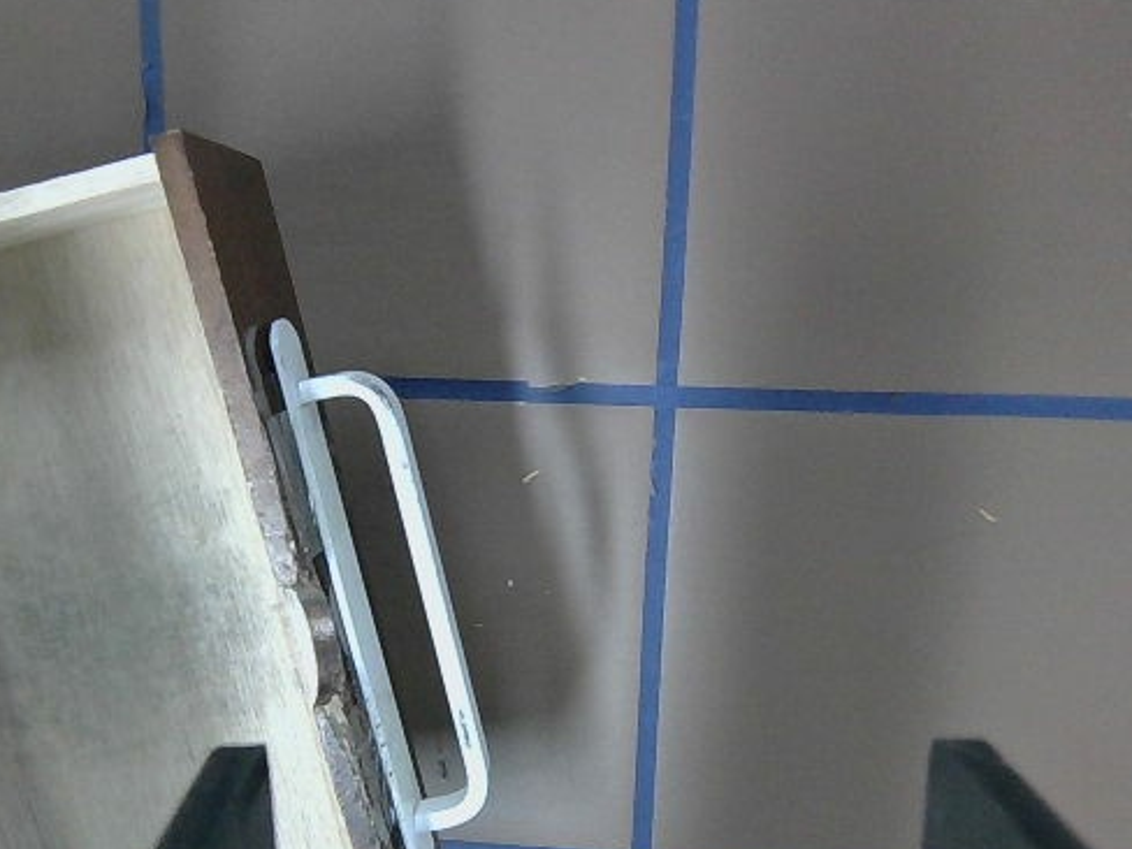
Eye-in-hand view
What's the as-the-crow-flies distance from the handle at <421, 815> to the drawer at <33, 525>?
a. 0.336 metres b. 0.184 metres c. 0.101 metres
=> b
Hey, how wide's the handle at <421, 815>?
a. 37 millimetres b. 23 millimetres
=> a
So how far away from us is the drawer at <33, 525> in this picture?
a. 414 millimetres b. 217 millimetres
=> a
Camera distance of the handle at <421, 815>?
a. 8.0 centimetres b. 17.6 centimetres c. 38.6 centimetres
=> c
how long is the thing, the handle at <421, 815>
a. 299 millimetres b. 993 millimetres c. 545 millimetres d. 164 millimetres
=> d
